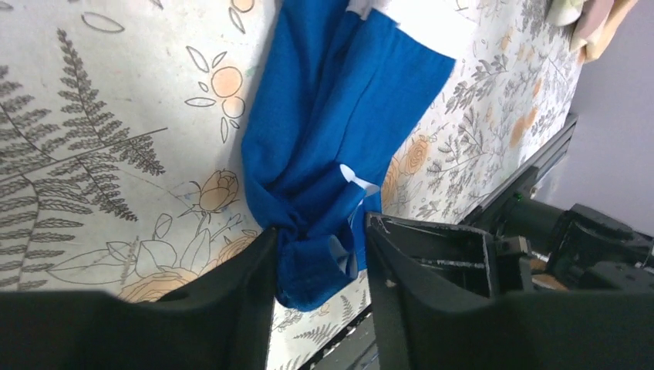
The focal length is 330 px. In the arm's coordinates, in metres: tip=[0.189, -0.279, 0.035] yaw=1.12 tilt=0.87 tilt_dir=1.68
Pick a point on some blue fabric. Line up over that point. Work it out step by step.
Blue fabric: at (352, 81)
Spot straight below the gripper: (323, 230)
Offset right in the picture ≈ 0.024 m
Offset up in the picture ≈ 0.061 m
Picture right, in the arm's axes = (cos(yaw), sin(yaw)) = (cos(1.12), sin(1.12)) = (0.436, 0.900)
Picture up, in the arm's axes = (-sin(yaw), cos(yaw)) = (-0.900, 0.436)
Move = offset right × picture right + offset up × picture up = 0.024 × (0.436, 0.900) + 0.061 × (-0.900, 0.436) = (-0.044, 0.048) m
New position = tip + move = (0.189, -0.279) + (-0.044, 0.048) = (0.145, -0.231) m
Length of the move = √((-0.044)² + 0.048²) = 0.065 m
Lined up to begin with (within 0.02 m)? 0.065 ≥ 0.02, so no
